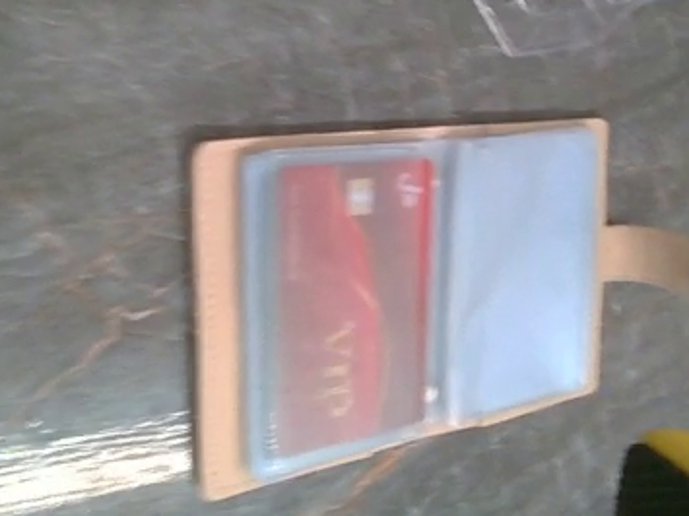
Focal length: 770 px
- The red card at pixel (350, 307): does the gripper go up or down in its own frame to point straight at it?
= Down
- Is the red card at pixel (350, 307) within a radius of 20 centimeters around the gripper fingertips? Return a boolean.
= True
